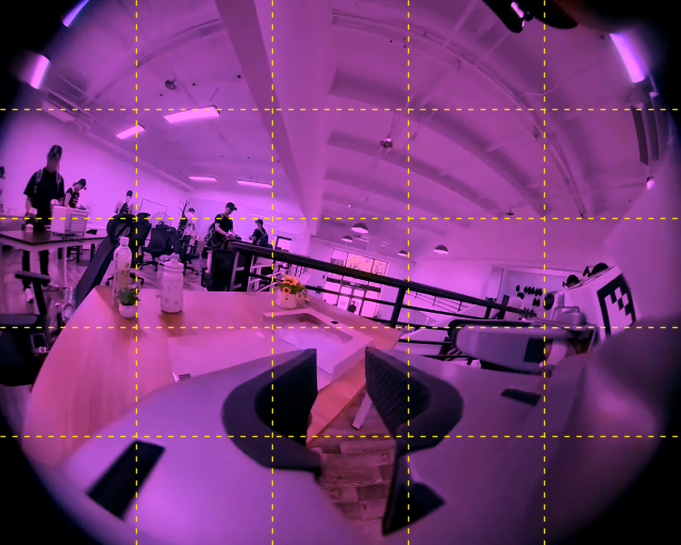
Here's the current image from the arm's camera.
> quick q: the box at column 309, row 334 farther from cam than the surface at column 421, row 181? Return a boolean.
False
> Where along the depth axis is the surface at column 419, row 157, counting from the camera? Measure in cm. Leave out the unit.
297
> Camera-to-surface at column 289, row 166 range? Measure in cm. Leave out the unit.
188
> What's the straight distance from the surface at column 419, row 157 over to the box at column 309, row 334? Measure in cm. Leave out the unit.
417
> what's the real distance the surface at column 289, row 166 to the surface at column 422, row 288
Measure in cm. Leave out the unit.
220
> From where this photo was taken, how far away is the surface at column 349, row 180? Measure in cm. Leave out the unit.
452
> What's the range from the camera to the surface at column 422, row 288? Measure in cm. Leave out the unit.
145
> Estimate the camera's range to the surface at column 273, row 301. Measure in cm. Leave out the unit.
84
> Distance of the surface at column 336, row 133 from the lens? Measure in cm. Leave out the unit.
285
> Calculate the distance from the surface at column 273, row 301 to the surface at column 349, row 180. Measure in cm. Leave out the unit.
478
